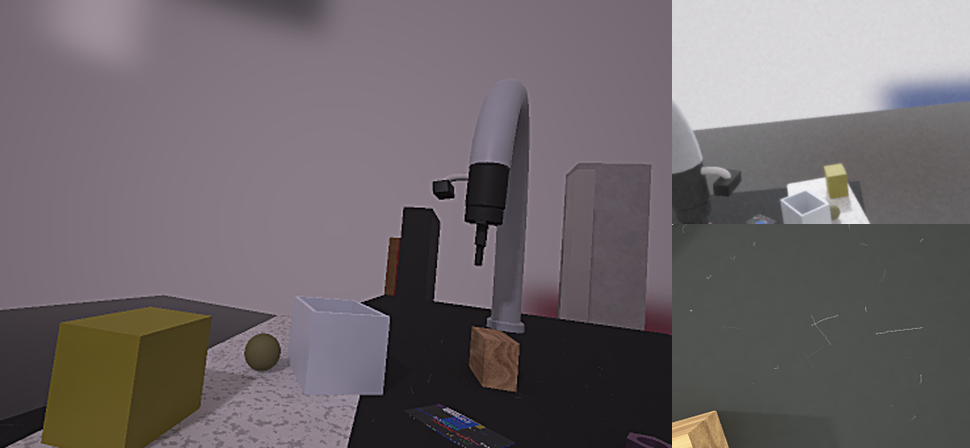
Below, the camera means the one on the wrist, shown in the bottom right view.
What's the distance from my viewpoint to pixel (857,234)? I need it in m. 0.272
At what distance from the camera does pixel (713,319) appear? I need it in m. 0.276
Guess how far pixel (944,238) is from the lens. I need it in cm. 27.2
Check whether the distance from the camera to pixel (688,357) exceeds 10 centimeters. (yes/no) Yes
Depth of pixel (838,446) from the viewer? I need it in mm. 280
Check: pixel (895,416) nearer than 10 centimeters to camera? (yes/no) No
